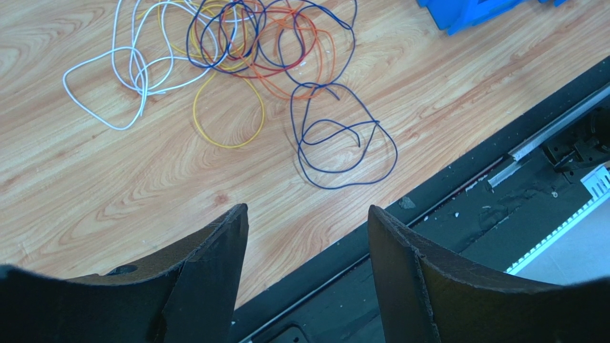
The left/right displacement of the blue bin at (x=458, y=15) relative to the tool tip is 7.4 in to the right.
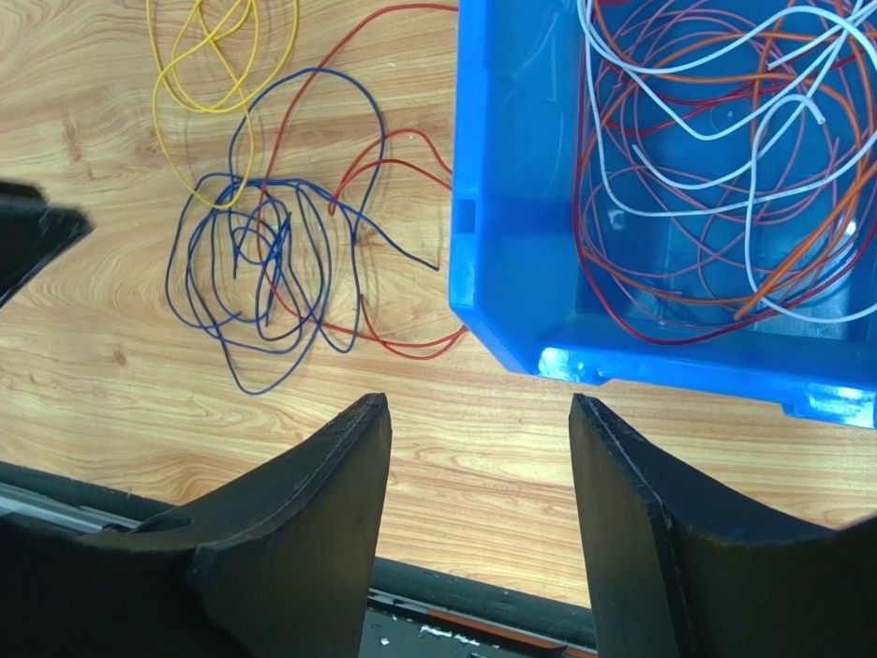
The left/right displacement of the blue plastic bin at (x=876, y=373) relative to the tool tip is 5.6 in to the right.
